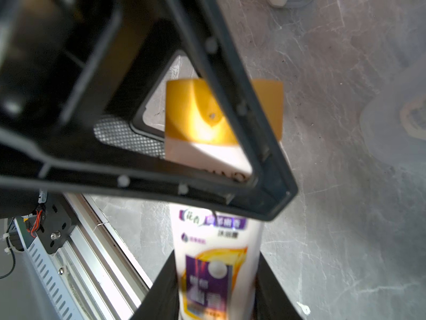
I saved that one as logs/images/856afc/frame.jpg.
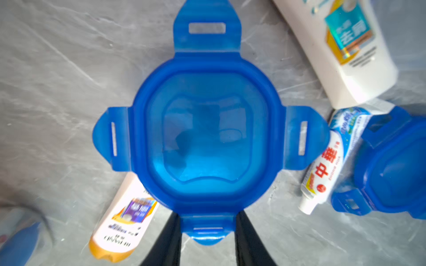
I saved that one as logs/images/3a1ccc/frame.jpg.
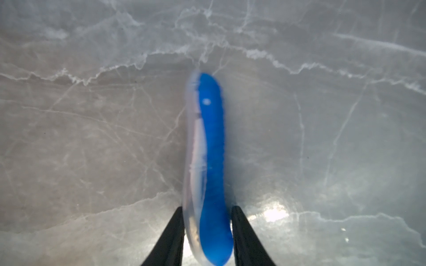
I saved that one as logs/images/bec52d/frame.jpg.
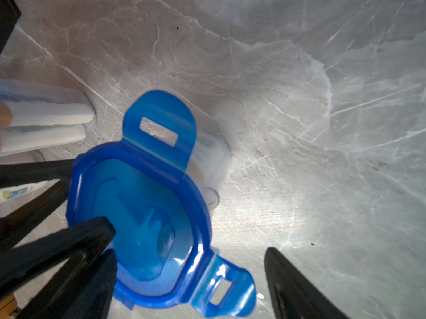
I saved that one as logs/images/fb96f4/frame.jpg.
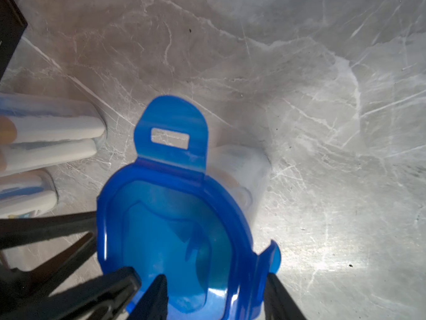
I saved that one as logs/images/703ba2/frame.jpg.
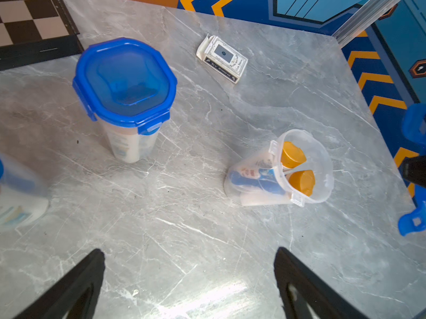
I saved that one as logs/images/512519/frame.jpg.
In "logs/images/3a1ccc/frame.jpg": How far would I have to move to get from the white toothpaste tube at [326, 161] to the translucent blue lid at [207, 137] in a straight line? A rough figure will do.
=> Approx. 11 cm
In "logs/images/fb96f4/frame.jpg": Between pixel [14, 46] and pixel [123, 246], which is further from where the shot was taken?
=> Pixel [14, 46]
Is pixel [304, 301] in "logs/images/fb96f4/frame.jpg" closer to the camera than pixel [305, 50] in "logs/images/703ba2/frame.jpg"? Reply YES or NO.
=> YES
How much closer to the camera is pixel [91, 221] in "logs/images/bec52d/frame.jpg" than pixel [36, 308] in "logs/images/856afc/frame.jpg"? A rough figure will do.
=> 19 cm
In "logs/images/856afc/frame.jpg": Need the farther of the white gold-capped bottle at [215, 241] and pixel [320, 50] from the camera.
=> Pixel [320, 50]
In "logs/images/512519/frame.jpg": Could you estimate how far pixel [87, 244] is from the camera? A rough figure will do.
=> Approx. 22 cm
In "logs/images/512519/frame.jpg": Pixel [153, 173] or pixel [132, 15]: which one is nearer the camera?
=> Pixel [153, 173]
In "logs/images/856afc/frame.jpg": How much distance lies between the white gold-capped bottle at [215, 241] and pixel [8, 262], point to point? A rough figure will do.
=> Approx. 45 cm
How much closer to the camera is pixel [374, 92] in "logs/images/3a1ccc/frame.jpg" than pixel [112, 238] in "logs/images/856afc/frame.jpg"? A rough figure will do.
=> 17 cm
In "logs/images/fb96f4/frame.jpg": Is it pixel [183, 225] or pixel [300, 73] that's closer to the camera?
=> Pixel [183, 225]
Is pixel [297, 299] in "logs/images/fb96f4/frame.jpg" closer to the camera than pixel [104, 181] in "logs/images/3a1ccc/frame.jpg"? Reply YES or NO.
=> YES
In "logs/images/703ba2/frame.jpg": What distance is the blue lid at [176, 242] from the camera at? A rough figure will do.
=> Approx. 10 cm
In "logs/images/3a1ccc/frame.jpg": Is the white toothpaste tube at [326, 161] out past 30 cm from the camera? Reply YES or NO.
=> NO
